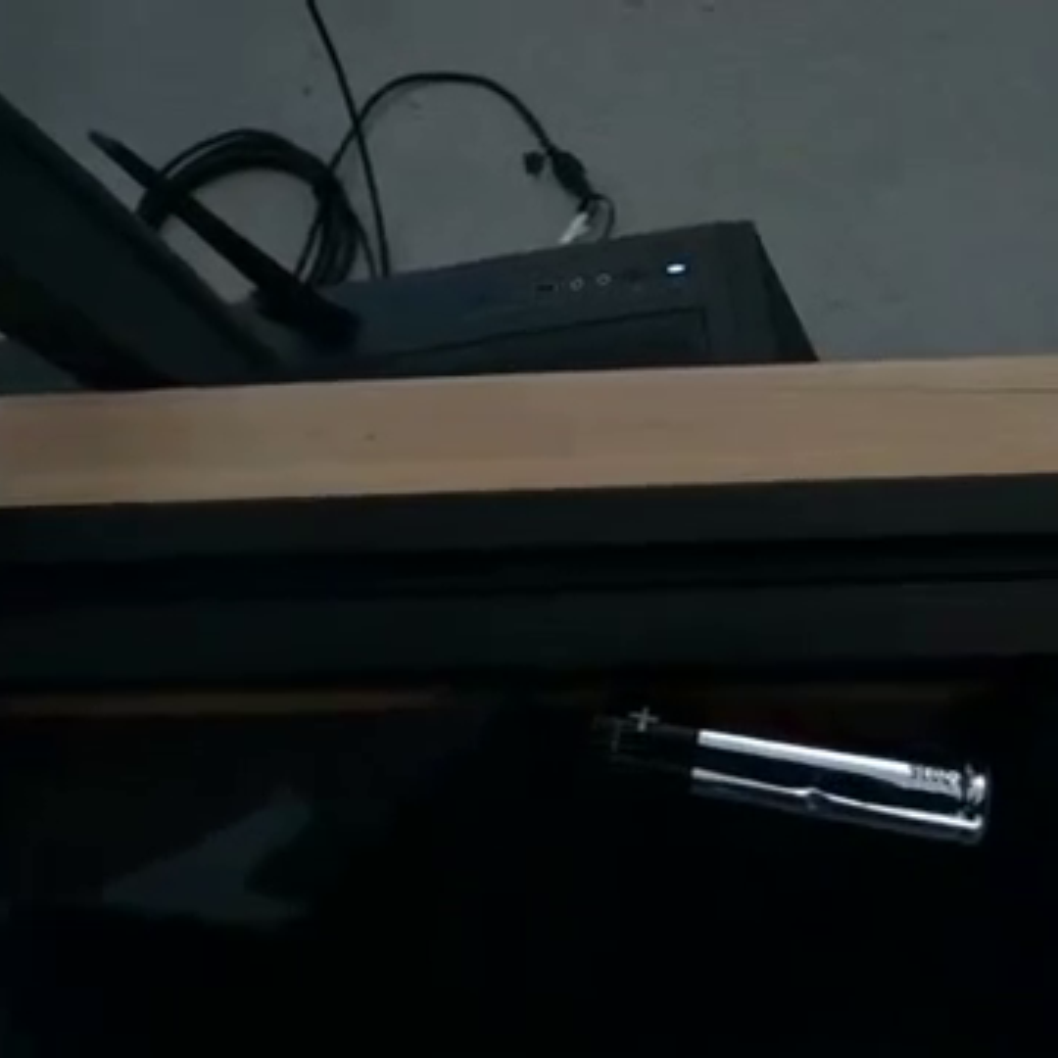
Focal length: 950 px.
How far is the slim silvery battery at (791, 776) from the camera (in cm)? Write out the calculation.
Physical size ≈ 4.4 cm
Edges: (600, 745), (989, 809)
Size in the image = √((989 − 600)² + (809 − 745)²) = 394 px
Depth = focal length × physical size / size in the image = 950 × 4.4 / 394 = 10.6 cm
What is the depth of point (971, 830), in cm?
10.5
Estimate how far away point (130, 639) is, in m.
0.106
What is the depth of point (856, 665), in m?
0.103
